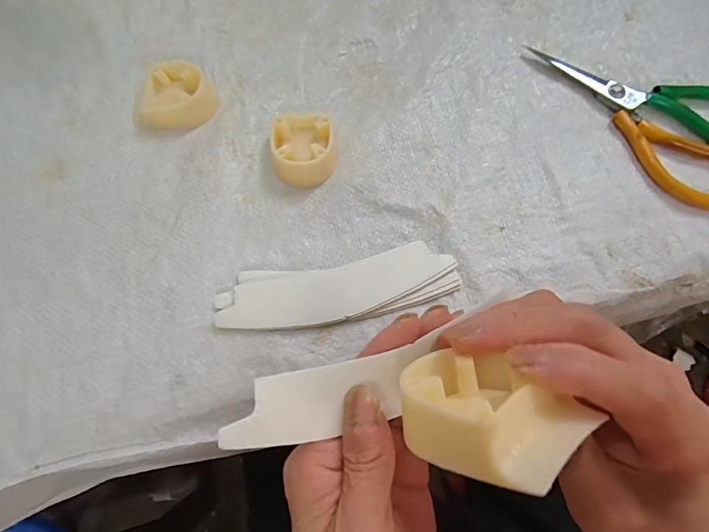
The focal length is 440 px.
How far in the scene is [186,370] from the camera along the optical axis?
279mm

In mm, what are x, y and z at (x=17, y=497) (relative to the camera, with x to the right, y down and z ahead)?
(-226, 155, 293)

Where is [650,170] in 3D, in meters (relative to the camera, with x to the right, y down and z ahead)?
(0.216, -0.070, 0.319)

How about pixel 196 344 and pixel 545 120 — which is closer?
pixel 196 344

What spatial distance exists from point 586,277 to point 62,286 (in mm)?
359

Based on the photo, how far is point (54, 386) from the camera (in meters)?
0.273

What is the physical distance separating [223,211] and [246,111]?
0.087 metres

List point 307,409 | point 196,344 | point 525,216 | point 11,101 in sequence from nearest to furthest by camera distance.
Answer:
point 307,409
point 196,344
point 525,216
point 11,101

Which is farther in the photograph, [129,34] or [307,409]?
[129,34]

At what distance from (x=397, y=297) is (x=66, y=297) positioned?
0.736 feet

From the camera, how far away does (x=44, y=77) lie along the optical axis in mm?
357

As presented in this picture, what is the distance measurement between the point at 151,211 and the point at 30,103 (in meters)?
0.149

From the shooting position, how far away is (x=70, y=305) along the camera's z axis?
294 mm

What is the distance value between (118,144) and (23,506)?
0.263 m

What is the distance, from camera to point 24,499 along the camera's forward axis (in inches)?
11.65

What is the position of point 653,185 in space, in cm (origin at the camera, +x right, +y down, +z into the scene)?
(21.7, -5.9, 31.7)

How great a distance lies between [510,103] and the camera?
34.3 cm

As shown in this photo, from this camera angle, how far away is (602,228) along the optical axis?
30.7 cm

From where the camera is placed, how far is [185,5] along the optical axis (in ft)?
1.252

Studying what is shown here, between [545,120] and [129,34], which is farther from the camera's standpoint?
[129,34]

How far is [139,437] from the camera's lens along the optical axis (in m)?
0.271

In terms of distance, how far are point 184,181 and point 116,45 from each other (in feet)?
0.498

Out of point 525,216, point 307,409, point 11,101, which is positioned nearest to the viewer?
point 307,409
